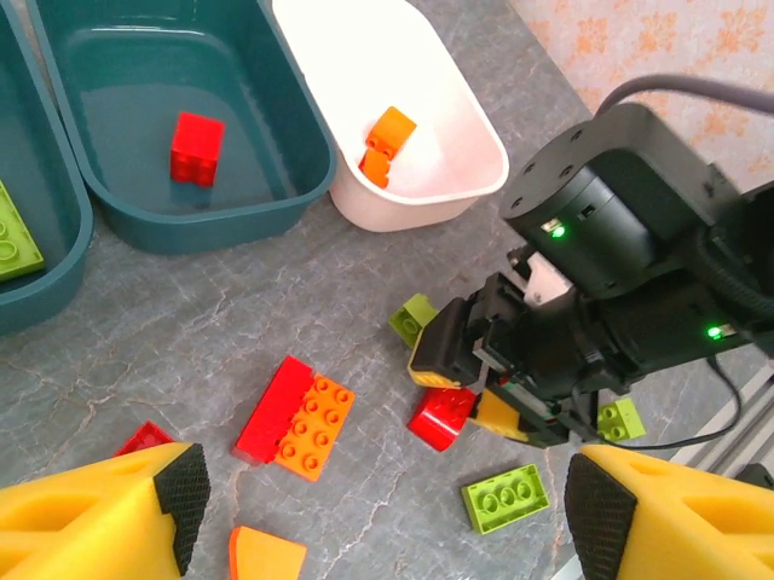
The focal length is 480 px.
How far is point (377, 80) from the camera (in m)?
0.497
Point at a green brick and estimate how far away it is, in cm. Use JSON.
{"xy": [619, 423], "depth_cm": 39.0}
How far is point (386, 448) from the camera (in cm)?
33.3
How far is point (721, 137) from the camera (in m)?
0.580
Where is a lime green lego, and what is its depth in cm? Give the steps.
Location: (501, 500)
Opposite edges: (497, 475), (513, 520)
Size in the image = sqrt((513 - 497)^2 + (520 - 475)^2) = 48 px
Actual size ≈ 3.3 cm
Depth = focal length * actual size / size in the image = 480 * 3.3 / 48 = 33.0 cm
